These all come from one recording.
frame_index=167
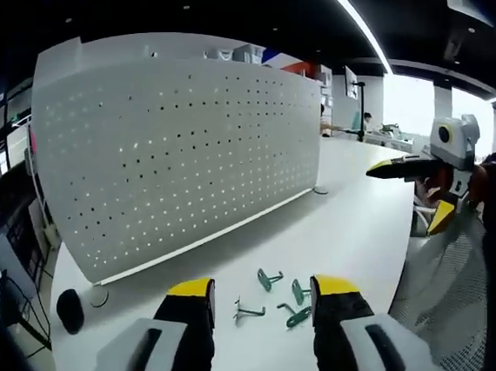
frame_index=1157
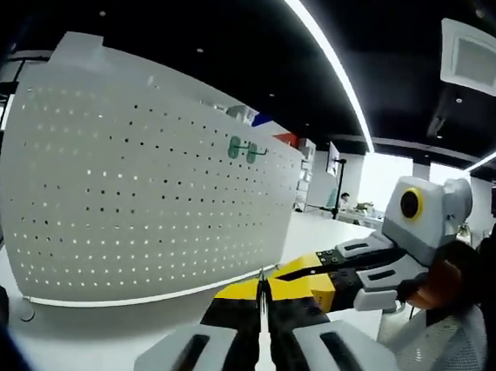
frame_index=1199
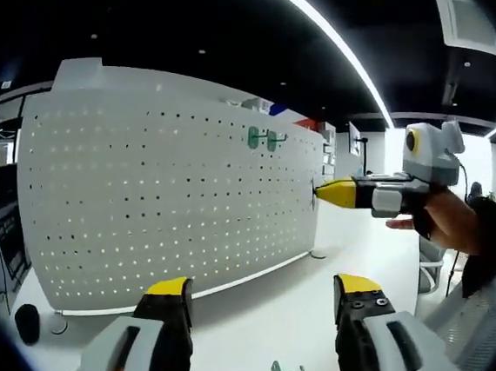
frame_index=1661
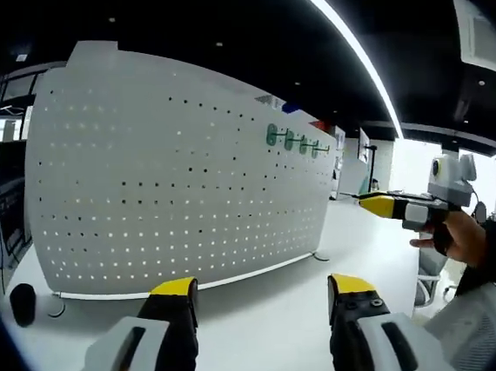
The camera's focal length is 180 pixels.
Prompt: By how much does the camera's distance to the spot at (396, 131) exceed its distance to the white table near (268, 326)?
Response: 3.416 meters.

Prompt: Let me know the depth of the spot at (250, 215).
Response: 0.363 meters.

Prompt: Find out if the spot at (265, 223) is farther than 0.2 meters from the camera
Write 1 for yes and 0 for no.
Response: 1

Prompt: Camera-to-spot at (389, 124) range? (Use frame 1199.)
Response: 3.812 meters.

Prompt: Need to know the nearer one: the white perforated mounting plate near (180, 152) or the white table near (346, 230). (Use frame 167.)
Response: The white perforated mounting plate.

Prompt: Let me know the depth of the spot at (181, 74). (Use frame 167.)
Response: 0.258 meters.

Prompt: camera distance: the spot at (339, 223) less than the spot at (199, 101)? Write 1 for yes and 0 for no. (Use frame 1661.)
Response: 0

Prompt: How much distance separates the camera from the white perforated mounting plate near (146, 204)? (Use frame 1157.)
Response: 0.259 meters.

